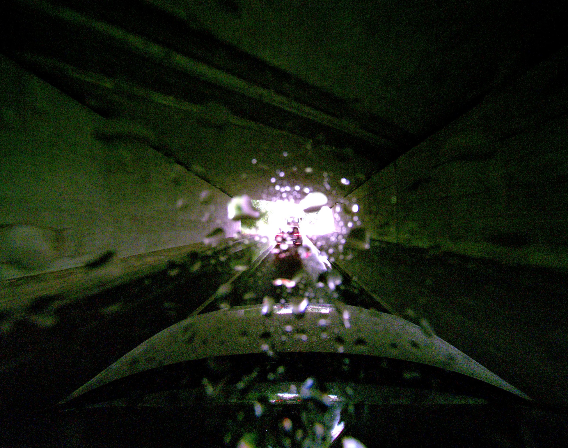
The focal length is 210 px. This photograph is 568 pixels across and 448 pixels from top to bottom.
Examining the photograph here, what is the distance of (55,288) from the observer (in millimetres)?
4978

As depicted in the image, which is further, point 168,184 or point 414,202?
point 168,184

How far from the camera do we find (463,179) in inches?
317

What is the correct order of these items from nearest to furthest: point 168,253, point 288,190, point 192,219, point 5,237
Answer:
point 5,237 < point 168,253 < point 192,219 < point 288,190

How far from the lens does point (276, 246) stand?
40.5 ft

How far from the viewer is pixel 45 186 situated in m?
6.44

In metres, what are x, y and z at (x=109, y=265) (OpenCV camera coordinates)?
(-6.61, 1.58, 7.86)

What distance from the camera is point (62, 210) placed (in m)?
6.92

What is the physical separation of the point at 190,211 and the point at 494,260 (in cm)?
1642

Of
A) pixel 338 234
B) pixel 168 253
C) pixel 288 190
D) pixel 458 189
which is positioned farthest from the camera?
pixel 338 234

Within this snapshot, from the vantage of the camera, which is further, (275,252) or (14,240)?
(275,252)

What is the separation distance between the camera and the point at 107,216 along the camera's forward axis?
857cm

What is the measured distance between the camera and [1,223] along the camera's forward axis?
5459 millimetres

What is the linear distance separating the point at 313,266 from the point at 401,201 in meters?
8.24

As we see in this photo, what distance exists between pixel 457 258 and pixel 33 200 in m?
13.5

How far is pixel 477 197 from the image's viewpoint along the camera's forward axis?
7462mm

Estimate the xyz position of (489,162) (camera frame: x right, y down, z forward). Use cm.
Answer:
(661, -196, 698)

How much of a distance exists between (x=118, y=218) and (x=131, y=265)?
249 centimetres

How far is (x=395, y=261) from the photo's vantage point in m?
7.57

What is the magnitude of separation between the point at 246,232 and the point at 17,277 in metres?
28.3

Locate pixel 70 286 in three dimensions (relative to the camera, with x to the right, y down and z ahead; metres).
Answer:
(-5.27, 1.54, 5.16)

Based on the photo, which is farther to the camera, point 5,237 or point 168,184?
point 168,184

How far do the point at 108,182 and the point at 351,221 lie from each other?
21084 mm
